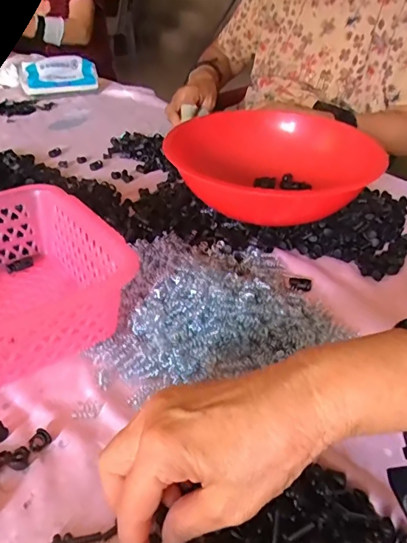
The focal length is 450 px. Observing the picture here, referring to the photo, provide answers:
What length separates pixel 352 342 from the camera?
24.0 centimetres

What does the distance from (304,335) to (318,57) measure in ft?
2.061

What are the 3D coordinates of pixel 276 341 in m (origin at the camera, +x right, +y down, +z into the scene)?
(0.061, 0.059, 0.380)

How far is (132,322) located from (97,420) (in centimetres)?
9.3

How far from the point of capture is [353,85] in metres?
0.792

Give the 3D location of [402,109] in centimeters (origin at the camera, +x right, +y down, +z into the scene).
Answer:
(34.1, -27.7, 77.0)

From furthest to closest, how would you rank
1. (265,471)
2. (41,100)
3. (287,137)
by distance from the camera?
(41,100)
(287,137)
(265,471)

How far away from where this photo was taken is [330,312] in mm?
427

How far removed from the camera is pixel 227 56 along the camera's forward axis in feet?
3.357

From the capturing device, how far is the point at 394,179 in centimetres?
67.6

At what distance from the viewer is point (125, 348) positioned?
382 mm

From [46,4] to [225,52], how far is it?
0.822 m

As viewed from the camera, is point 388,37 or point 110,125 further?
point 110,125

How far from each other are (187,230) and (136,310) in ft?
0.485

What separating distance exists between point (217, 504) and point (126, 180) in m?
0.526

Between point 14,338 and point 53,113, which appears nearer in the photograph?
point 14,338

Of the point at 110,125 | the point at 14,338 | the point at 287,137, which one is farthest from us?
the point at 110,125

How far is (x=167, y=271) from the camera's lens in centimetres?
43.1

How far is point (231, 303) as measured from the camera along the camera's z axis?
39.6cm

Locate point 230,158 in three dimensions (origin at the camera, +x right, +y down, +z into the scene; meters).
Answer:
(0.036, -0.151, 0.604)

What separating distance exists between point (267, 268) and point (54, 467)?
27.9 centimetres

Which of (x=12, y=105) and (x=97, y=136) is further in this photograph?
(x=12, y=105)

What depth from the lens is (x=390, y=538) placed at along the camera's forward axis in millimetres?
263
